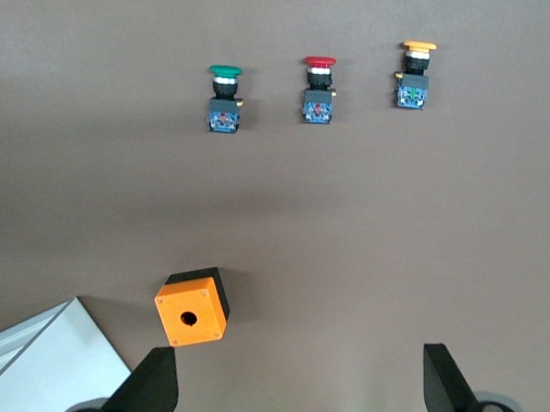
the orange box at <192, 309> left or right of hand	left
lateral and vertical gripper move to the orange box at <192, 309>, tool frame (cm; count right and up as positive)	(-16.2, -12.8)
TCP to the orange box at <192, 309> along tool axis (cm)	37.5
